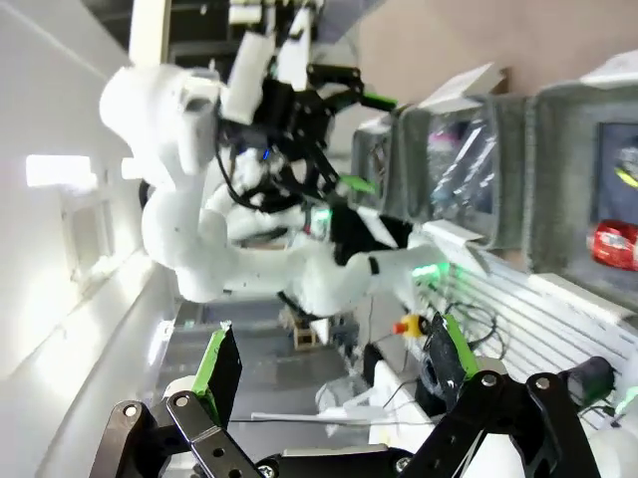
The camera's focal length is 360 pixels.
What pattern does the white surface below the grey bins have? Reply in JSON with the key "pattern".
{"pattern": "parallel lines or grooves"}
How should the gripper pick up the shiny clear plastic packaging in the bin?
Pinch a loose fold gently.
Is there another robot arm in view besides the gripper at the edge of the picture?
Yes, a white robot arm with a black gripper is in view.
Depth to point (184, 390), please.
0.105 m
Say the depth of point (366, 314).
3.486 m
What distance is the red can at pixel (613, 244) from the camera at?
0.294 m
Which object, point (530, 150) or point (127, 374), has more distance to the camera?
point (127, 374)
